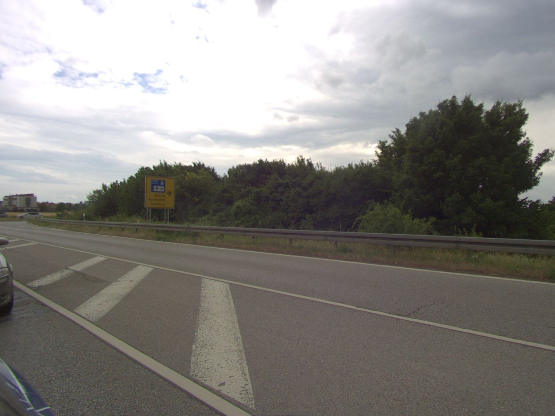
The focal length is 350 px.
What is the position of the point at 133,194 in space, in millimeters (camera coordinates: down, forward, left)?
(-1317, 35931, 14726)

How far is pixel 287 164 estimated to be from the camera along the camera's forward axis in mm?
32182

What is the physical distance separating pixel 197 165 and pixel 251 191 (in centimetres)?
1359

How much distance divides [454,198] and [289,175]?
16508mm

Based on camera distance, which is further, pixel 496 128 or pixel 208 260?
pixel 496 128

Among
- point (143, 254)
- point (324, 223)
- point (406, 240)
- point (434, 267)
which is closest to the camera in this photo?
point (434, 267)

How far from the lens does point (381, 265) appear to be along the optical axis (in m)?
8.85

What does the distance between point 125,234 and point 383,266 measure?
1657cm

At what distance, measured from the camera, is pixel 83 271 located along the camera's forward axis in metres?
8.85

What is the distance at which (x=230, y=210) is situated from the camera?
96.1 ft

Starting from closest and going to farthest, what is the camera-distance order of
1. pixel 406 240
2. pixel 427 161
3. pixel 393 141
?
pixel 406 240, pixel 427 161, pixel 393 141

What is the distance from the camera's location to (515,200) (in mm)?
19776

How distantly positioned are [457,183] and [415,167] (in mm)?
2289

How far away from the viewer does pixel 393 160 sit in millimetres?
24362

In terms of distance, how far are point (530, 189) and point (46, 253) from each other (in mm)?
22734

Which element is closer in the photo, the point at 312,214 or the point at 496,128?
the point at 496,128

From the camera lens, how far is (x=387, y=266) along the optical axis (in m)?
8.65

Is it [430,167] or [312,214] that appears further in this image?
[312,214]

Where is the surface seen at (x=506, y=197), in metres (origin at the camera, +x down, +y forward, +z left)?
(-0.51, 16.91, -11.43)

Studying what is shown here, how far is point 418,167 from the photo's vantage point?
60.2 feet

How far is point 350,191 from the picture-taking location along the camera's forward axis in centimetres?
2435

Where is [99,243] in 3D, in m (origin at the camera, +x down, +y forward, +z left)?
(1.65, 16.79, 8.49)

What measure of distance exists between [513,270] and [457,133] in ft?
48.0
